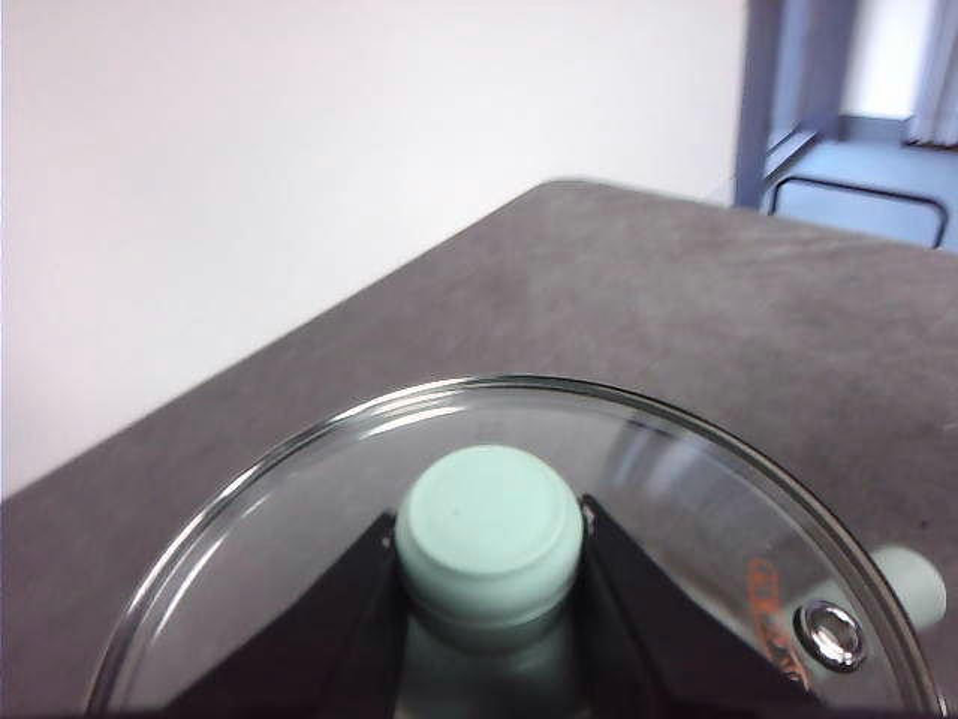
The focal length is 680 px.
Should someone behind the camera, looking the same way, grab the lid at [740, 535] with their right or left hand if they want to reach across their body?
left
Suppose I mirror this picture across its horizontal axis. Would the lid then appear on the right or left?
right
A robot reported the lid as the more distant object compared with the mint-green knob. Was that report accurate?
yes
